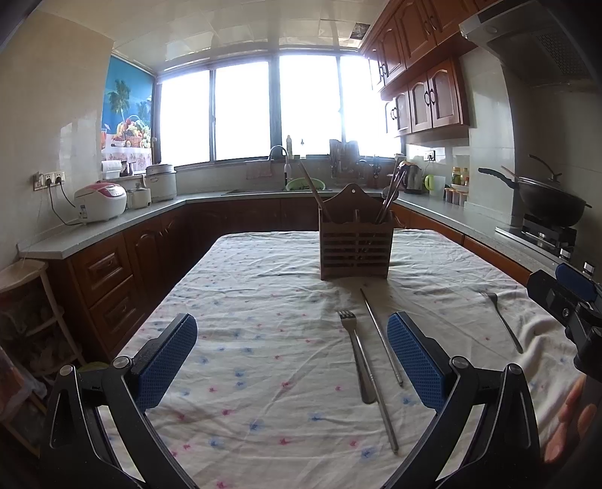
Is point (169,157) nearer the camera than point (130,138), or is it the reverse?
Point (130,138)

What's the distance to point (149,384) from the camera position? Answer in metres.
Around 0.06 metres

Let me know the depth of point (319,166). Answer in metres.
Around 1.99 metres

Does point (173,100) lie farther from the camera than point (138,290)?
Yes

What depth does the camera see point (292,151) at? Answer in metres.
Around 1.98 metres

